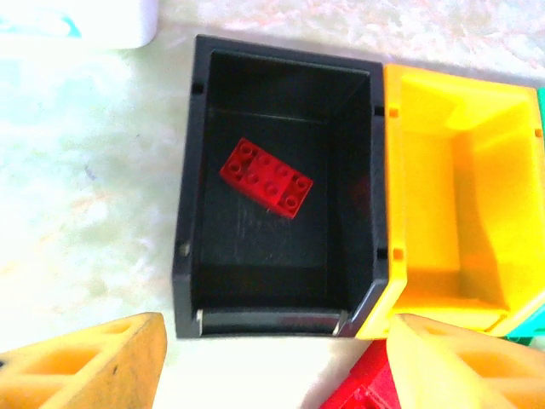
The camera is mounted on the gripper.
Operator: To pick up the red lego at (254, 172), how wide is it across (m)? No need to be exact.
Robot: 0.03 meters
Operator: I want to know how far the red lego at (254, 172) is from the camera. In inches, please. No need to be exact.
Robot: 10 inches
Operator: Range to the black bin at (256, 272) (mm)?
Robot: 252 millimeters
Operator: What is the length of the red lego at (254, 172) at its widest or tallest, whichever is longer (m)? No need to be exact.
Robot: 0.06 meters
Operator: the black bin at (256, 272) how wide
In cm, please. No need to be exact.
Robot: 12 centimeters
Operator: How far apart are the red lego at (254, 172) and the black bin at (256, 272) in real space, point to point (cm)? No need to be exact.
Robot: 7 centimeters
